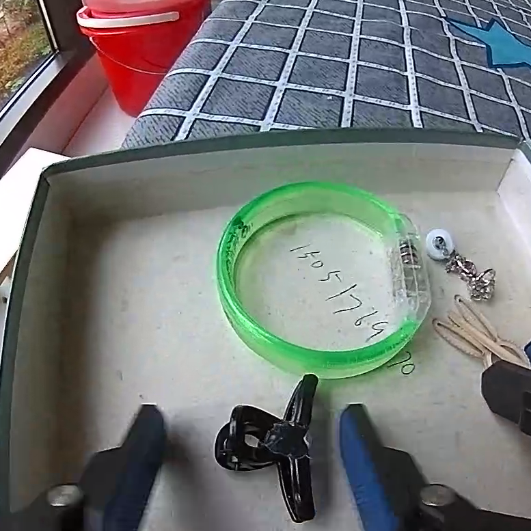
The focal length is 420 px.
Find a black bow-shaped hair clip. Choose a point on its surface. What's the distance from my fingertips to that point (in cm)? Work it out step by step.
Where the fingertips would meet: pixel (251, 416), depth ≈ 13.1 cm
Black bow-shaped hair clip: pixel (256, 438), depth ≈ 11.4 cm
Forward = object depth - fingertip depth = 11.4 - 13.1 = -1.7 cm
Right of the fingertips ≈ 0.1 cm
Down from the fingertips ≈ 0.2 cm
Total distance = √(forward² + right² + down²) = √((-1.7)² + 0.1² + 0.2²) = 1.7 cm
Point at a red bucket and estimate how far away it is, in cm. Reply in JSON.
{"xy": [139, 50], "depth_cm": 84.1}
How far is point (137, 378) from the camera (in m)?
0.137
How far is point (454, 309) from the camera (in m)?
0.148
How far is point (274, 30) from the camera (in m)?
0.256
